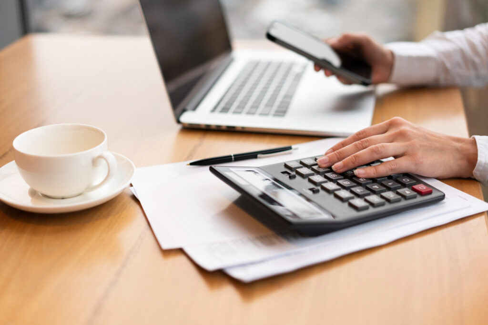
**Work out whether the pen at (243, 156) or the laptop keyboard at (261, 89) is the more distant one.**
the laptop keyboard

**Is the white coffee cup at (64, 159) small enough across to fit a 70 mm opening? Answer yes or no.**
no

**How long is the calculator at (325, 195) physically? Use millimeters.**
~234 mm

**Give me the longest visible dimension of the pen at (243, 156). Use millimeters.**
~133 mm

